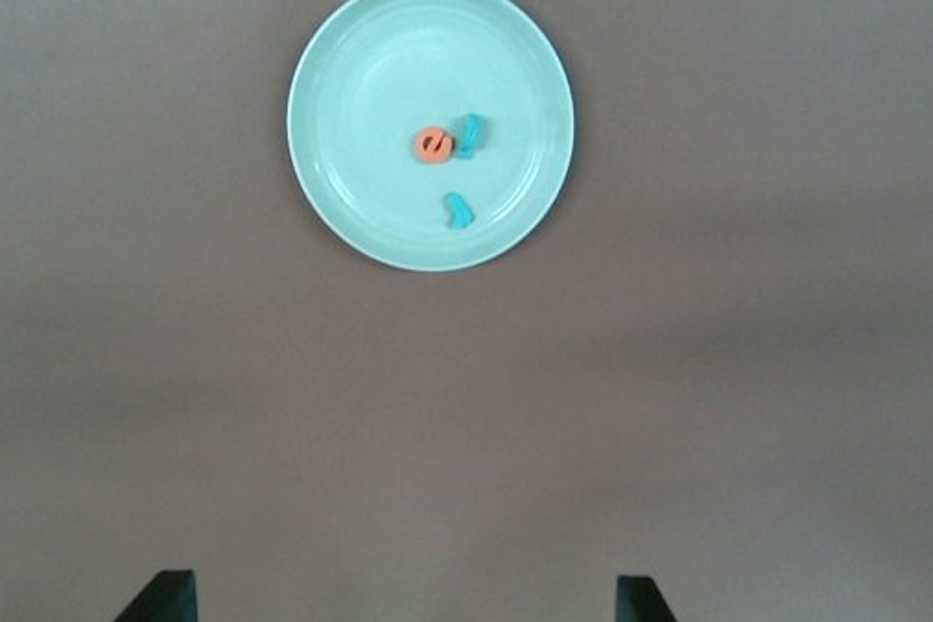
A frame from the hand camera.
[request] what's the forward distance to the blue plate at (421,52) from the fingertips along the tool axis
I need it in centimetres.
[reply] Roughly 36.0 cm ahead of the tips.
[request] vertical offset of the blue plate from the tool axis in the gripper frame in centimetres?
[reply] Moving 21.4 cm up aligns it.
